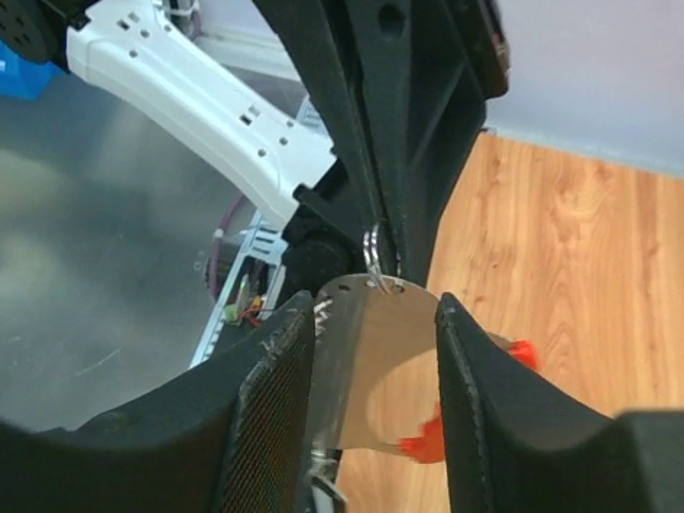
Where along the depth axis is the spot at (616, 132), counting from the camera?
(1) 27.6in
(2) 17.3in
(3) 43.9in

1

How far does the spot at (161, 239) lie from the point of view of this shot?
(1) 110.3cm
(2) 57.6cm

2

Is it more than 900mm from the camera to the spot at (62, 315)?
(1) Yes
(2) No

2

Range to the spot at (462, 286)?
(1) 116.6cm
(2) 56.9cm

2

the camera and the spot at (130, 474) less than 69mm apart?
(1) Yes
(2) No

1

